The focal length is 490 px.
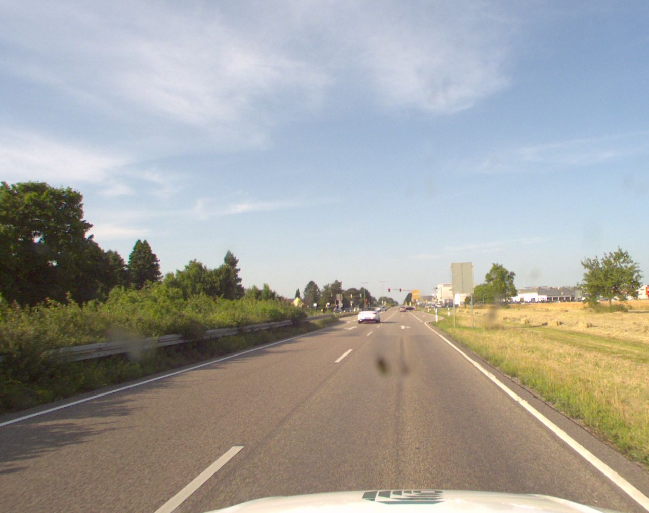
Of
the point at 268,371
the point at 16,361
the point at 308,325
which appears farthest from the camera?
the point at 308,325

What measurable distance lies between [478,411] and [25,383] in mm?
7828

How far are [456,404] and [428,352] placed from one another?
324 inches

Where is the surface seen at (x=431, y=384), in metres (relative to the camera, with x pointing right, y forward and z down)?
(2.10, 9.08, 2.44)

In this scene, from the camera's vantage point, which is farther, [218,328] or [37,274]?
[37,274]

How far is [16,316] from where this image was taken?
31.5ft

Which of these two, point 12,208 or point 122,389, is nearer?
point 122,389

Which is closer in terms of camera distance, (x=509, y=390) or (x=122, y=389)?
(x=509, y=390)

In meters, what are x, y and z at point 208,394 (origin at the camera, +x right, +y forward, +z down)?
(-1.98, 8.91, 2.43)

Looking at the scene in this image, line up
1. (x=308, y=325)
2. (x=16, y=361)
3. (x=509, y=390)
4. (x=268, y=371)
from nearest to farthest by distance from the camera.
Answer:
(x=509, y=390)
(x=16, y=361)
(x=268, y=371)
(x=308, y=325)

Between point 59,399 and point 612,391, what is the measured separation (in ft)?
31.5

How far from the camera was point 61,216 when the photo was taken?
126 ft

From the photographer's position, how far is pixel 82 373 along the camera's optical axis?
10.3 m

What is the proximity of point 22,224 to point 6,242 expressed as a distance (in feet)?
6.19

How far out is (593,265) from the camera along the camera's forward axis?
45.7 m

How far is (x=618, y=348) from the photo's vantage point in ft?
52.8

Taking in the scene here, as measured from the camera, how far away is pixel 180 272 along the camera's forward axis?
76.3 meters

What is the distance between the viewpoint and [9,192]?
3860 centimetres

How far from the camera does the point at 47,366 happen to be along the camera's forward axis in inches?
377

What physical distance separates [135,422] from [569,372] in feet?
26.8

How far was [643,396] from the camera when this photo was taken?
7119mm

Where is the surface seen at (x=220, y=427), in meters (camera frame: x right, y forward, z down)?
(-1.28, 6.36, 2.16)

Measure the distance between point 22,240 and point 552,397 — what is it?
37.5m
